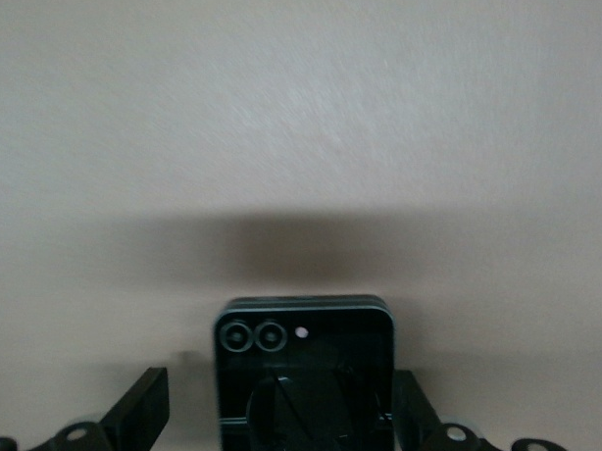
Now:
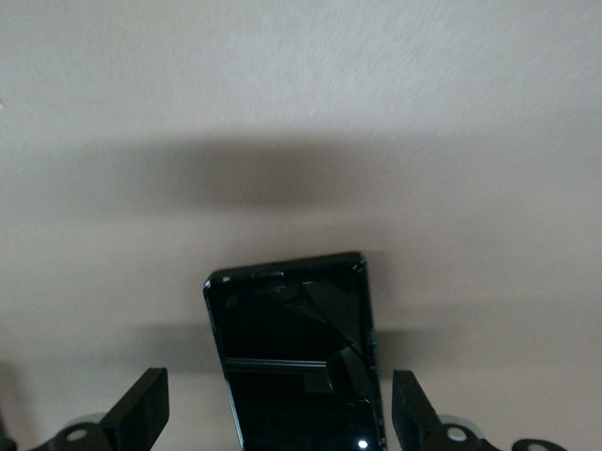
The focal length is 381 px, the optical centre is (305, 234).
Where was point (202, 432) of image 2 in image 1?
out of view
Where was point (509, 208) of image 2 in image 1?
[14, 206]
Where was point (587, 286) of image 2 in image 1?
[121, 295]
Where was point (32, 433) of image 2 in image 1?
out of view
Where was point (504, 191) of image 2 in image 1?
[4, 188]
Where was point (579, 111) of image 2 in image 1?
[59, 106]
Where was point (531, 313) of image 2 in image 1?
[70, 325]
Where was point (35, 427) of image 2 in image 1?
out of view
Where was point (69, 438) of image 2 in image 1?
on the gripper
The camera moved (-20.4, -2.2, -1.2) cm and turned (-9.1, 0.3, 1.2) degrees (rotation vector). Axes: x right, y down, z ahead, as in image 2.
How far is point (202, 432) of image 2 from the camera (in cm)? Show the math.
Match in image 1: out of view, so can't triangulate
Depth ≈ 19.7 cm
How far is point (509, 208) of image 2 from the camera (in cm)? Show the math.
Match in image 1: (14, 206)
Lens distortion: small
Without the rotation = (14, 206) rotated by (9.1, -0.3, -1.2) degrees = (3, 150)
Parallax in x = 3 - 509 = -506 px
Pixels from centre = 3 - 305 = -302 px
Depth = (focal length × move right - pixels from centre × move ahead) / parallax = (381 × (-20.4) - (-302) × (-1.2)) / (-506) = (-7772.4 - 362.4) / (-506) = -8134.8 / (-506) = 16.1 cm
